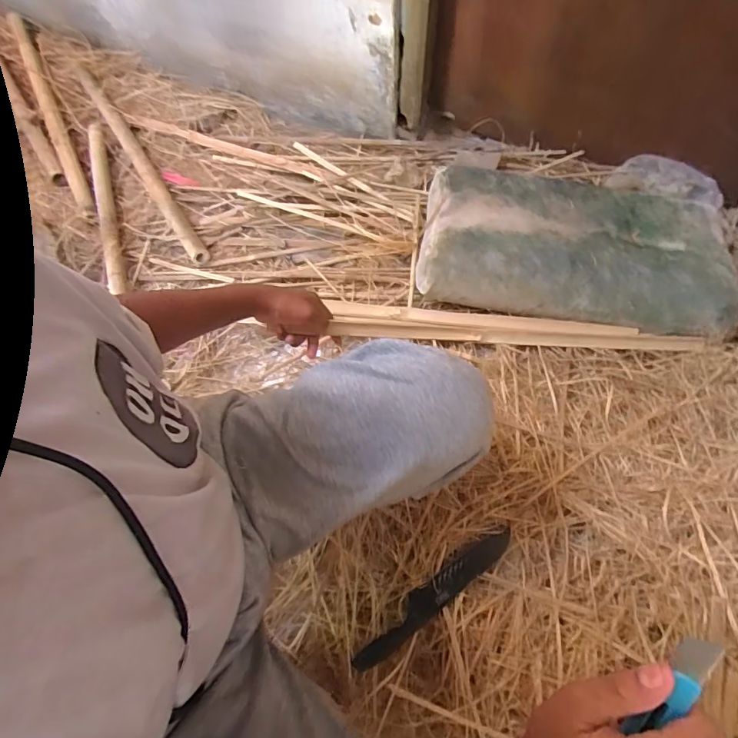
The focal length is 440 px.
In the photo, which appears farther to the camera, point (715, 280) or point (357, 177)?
point (357, 177)

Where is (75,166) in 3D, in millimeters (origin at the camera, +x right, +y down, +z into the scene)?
(-707, -488, 1068)

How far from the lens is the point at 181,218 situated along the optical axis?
1.03m

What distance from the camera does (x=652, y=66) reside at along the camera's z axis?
89.5 cm

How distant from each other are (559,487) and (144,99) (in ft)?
4.52

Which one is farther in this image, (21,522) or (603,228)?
(603,228)

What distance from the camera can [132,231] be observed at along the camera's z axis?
101.9 cm

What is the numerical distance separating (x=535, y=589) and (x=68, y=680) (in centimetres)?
62.7

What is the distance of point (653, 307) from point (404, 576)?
65.4 cm

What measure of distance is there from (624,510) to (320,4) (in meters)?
1.09

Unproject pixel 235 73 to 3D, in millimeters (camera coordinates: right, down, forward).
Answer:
(-334, -741, 1110)

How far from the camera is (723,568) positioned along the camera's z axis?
60.3 centimetres

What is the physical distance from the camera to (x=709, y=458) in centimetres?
72.3

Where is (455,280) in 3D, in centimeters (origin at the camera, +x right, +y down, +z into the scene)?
(16.2, -16.5, 83.2)

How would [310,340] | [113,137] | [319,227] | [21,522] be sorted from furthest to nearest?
[113,137] → [319,227] → [310,340] → [21,522]

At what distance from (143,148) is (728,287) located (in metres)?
1.33

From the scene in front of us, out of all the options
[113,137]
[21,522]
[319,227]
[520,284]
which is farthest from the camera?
[113,137]

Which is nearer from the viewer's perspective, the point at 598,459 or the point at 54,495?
the point at 54,495

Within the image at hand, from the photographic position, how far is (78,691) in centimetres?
20.0

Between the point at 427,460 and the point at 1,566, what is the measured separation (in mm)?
324

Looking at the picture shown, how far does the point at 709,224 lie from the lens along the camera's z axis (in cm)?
88.7

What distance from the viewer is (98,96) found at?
1.12 m

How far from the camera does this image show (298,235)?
1011mm
